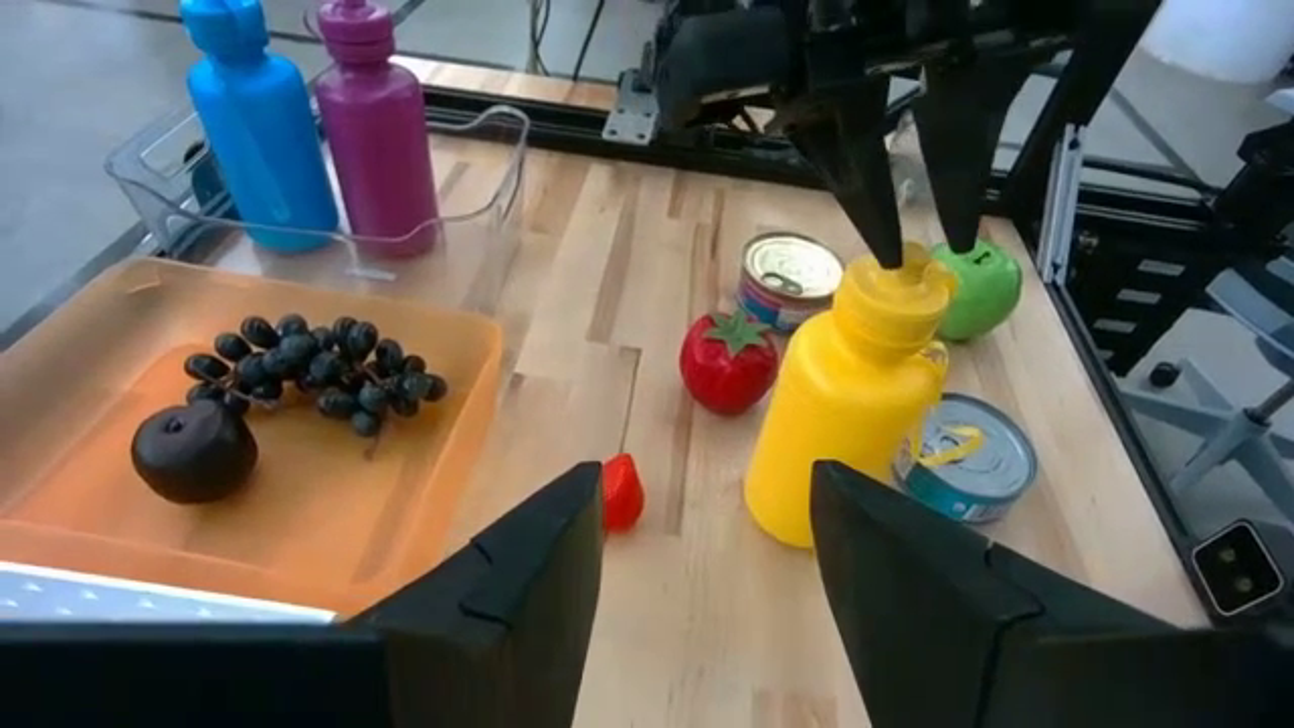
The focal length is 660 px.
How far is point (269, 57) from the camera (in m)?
0.45
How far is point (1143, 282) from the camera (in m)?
0.72
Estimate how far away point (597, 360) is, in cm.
48.6
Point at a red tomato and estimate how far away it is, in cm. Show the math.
Location: (730, 360)
Edges: (728, 314), (728, 415)
Size in the image = 415 - 314 = 101 px
True size ≈ 6.8 cm
Distance from the camera = focal length · true size / size in the image = 660 · 6.8 / 101 = 44.4 cm
